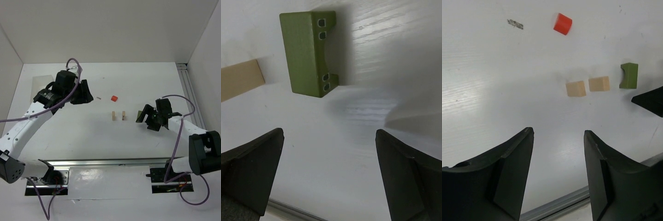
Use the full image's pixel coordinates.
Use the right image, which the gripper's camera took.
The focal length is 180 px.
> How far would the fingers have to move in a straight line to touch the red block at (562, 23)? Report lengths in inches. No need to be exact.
Looks like 12 inches.
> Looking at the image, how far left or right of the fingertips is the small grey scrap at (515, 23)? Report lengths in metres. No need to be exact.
Just about 0.09 metres left.
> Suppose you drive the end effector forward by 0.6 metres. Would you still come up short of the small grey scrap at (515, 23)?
no
